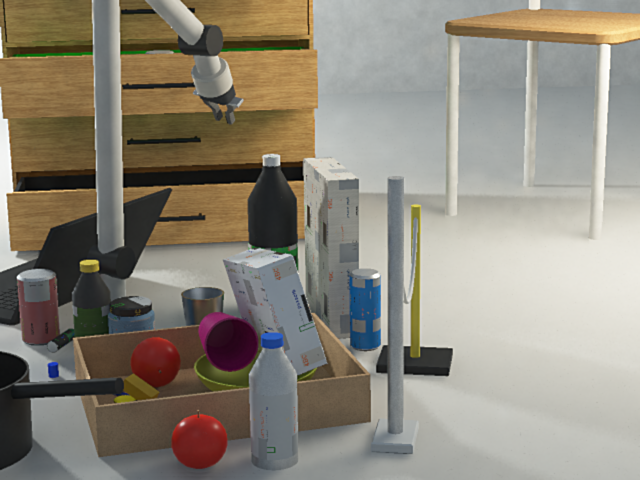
> How far is the cup at <228, 341> away from the bottle at <273, 407>?
Close to 1.2 feet.
> I'm trying to figure out if the cup at <228, 341> or the bottle at <273, 407> is closer to the camera. Which?
The bottle is nearer.
> Is it the battery at <61, 340> or the box at <276, 304> that's farther from the camera?
It would be the battery.
